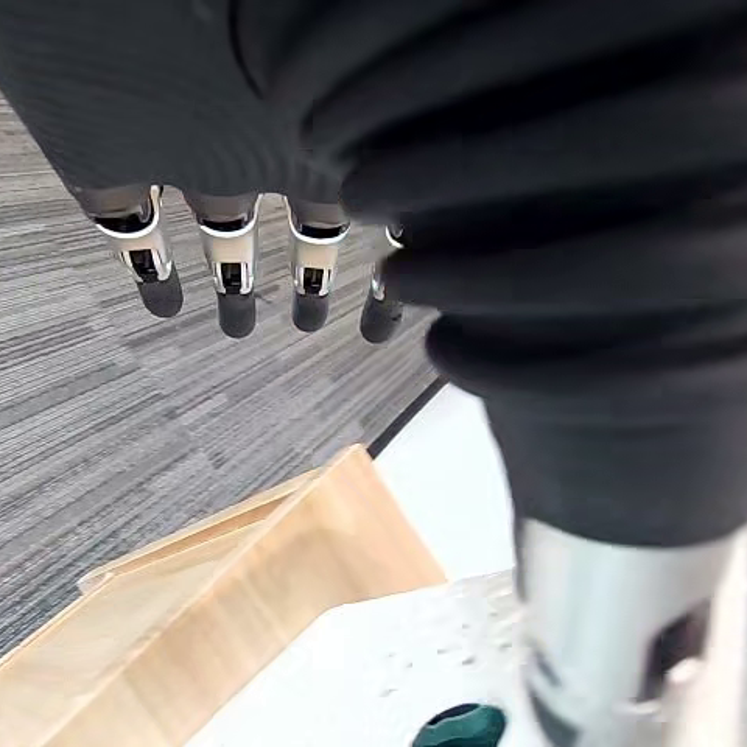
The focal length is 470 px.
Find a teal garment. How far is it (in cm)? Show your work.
Position in the image: (470, 724)
Edge pixels: (425, 725), (505, 725)
Apparent size = 505 - 425 = 80 px
True size ≈ 1.6 cm
Distance from the camera = focal length · true size / apparent size = 470 · 1.6 / 80 = 9.4 cm
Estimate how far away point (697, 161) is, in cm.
4.0
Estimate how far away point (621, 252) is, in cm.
4.5
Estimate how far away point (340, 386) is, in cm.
90.7
